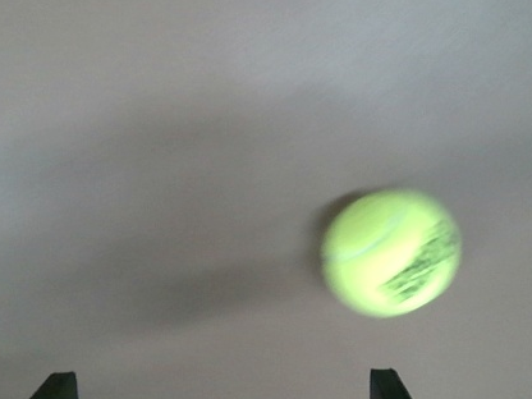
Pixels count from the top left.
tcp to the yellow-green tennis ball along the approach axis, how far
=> 9.0 centimeters
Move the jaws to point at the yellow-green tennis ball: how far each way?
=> 8.0 centimeters to the right, then 2.5 centimeters up
